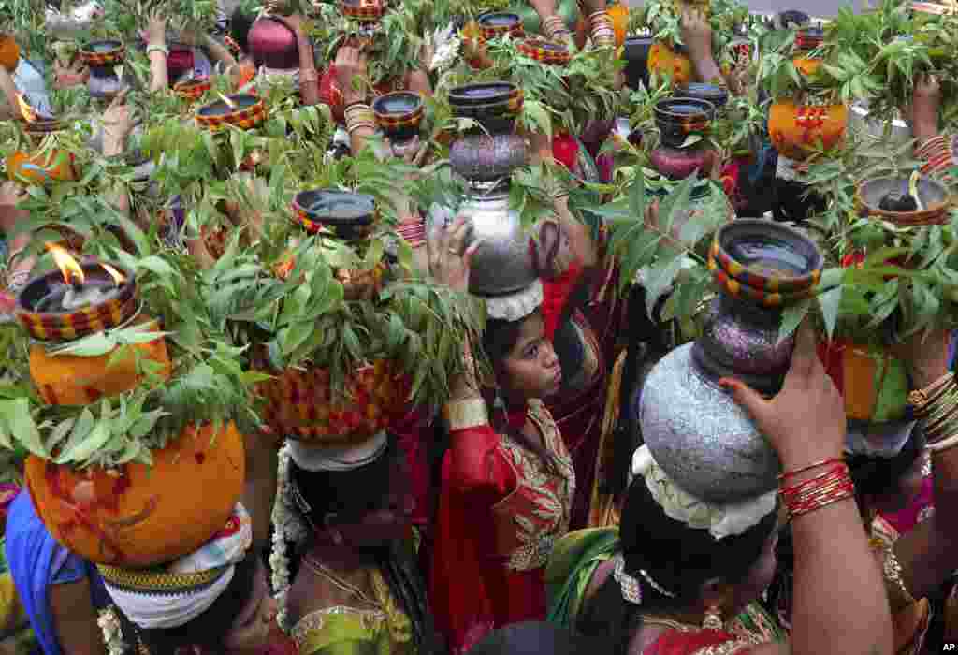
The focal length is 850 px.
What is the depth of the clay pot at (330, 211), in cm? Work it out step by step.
Edge pixels: (293, 205), (375, 219)
Physical size ~ 20.2 cm
Apparent size = sqrt((375 - 293)**2 + (219 - 205)**2) = 83 px
Depth = focal length * physical size / apparent size = 850 * 20.2 / 83 = 206.9 cm
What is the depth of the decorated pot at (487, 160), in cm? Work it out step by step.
Edge pixels: (448, 158), (526, 156)
Physical size ~ 25.4 cm
Apparent size = sqrt((526 - 448)**2 + (158 - 156)**2) = 78 px
Depth = focal length * physical size / apparent size = 850 * 25.4 / 78 = 276.8 cm
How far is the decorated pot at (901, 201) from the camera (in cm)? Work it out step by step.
Edge pixels: (854, 198), (951, 198)
Physical size ~ 24.4 cm
Apparent size = 951 - 854 = 97 px
Depth = focal length * physical size / apparent size = 850 * 24.4 / 97 = 213.8 cm
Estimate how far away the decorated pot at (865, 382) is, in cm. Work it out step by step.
Edge pixels: (829, 375), (907, 375)
Physical size ~ 18.5 cm
Apparent size = 907 - 829 = 78 px
Depth = focal length * physical size / apparent size = 850 * 18.5 / 78 = 201.6 cm
